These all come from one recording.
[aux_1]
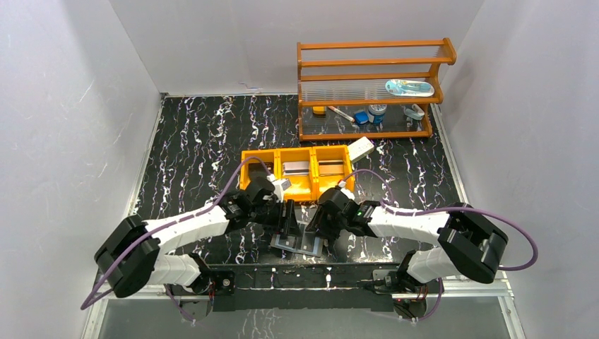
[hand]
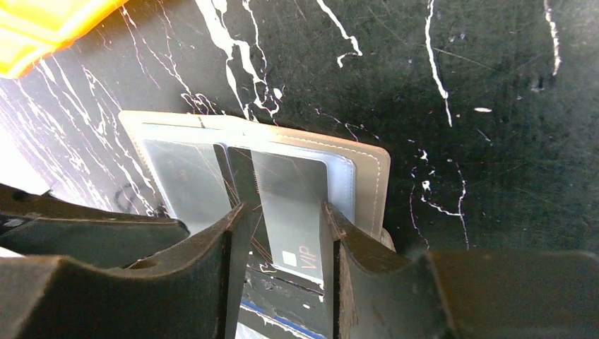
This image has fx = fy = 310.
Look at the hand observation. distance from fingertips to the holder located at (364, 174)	4.3 cm
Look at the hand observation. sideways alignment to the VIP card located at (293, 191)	0.5 cm right
